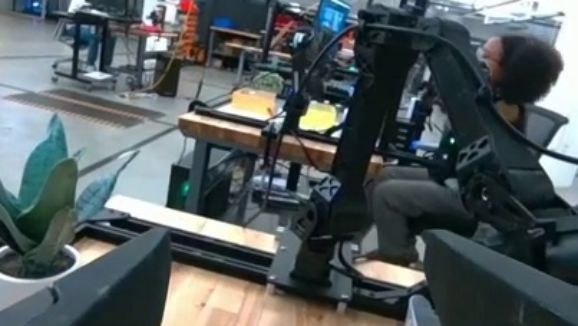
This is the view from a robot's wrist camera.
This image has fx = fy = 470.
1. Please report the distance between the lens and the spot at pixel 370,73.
60 cm
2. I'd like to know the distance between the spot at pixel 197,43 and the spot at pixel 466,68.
490 cm
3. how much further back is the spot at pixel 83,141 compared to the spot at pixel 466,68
321 cm
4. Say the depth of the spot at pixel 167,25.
506 cm
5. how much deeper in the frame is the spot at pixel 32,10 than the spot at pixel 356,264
450 cm
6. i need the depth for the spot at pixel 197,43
514 cm
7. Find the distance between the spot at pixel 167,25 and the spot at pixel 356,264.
482 cm
